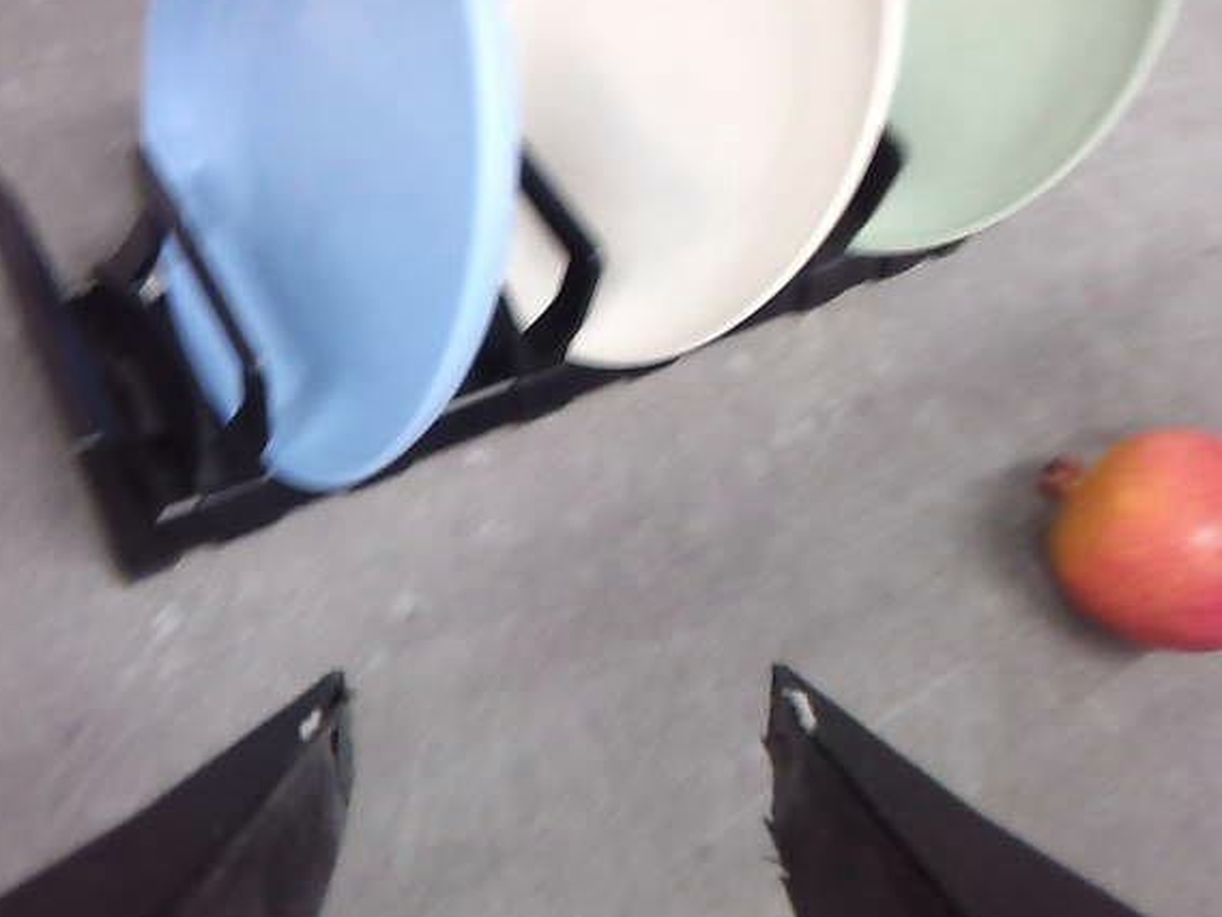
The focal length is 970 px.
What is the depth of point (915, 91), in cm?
44.2
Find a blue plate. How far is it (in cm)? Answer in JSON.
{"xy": [331, 134], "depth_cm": 32.5}
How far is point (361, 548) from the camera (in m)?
0.352
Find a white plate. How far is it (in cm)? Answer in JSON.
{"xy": [709, 91], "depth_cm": 35.9}
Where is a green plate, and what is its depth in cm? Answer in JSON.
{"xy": [1029, 50], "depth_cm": 40.8}
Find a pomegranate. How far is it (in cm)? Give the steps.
Location: (1132, 544)
Opposite edges: (1131, 437), (1131, 638)
Apparent size = 638 − 437 = 201 px
True size ≈ 7.4 cm
Distance from the camera = focal length × true size ÷ apparent size = 970 × 7.4 ÷ 201 = 35.7 cm
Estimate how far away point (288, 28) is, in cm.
33.6
